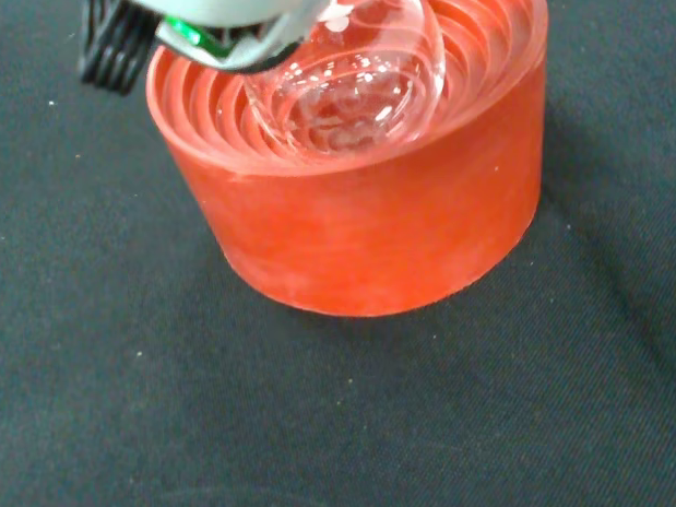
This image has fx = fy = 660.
Distance of the bulb located at (354, 83) from the lens? I need it in cm. Just the number.
=> 15.9
Distance of point (216, 493) from the lens? I need it in cm. Just the number.
=> 14.3
Straight-line distance, the bulb located at (354, 83) to point (621, 138)? I need it in cm. Just the number.
=> 8.2
Of point (542, 317) and point (621, 138), is the latter farther from the camera? Answer yes or no.
=> yes
Give me the range from the camera to point (419, 448). I need it in cm. Just the number.
=> 14.1
If I'm looking through this camera, how far away is point (187, 255)? I need it in cm. Just the number.
=> 19.2
